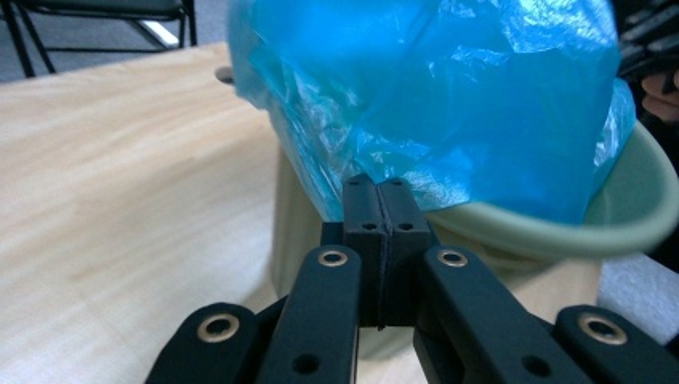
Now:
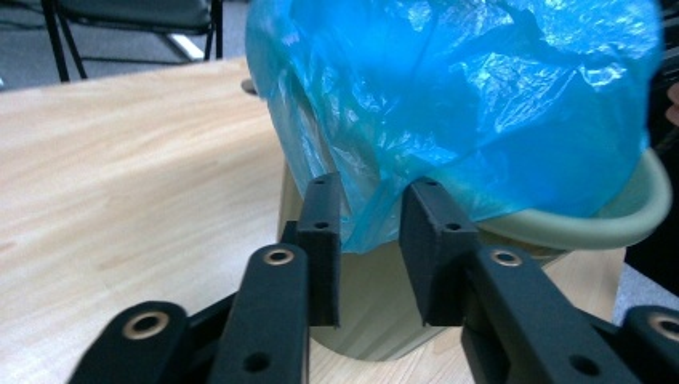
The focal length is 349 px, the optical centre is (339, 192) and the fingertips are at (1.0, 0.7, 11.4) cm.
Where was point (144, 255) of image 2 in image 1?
[121, 262]
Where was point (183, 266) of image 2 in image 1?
[163, 271]
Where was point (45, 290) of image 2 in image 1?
[14, 306]
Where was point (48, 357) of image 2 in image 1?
[20, 378]
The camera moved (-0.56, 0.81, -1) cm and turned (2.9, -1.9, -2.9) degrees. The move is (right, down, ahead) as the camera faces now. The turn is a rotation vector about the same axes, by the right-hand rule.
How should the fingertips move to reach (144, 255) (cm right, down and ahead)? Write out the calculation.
Same point in image 1: (121, 262)
Lens distortion: small, but the parallax is too slight for a reliable depth
Depth by eye ≈ 27.9 cm
Right of the camera = (x - centre x) * depth / focal length = (144 - 339) * 27.9 / 349 = -15.6 cm
Down from the camera = (y - centre y) * depth / focal length = (255 - 192) * 27.9 / 349 = 5.0 cm
Offset = (right, down, depth) - fingertips = (-15.6, 5.0, 27.9) - (1.0, 0.7, 11.4) = (-16.6, 4.3, 16.5) cm
If I closed now, would that point be between the fingertips? no
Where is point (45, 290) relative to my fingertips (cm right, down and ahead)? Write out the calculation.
Same point in image 1: (14, 306)
Lens distortion: small
Without the rotation = (14, 306) rotated by (-2.9, 1.9, 2.9) degrees = (24, 306)
Disparity in x = 24 - 45 = -21 px
Pixels from centre = 24 - 339 = -315 px
Depth = (focal length * move right - pixels from centre * move ahead) / disparity = (349 * (-0.56) - (-315) * (-1)) / (-21) = (-195.44 - 315) / (-21) = -510.44 / (-21) = 24.3 cm
Right of the camera ≈ -20.7 cm
Down from the camera ≈ 6.9 cm
Offset = (right, down, depth) - fingertips = (-20.7, 6.9, 24.3) - (1.0, 0.7, 11.4) = (-21.7, 6.2, 12.9) cm
If I closed now, would that point be between the fingertips? no
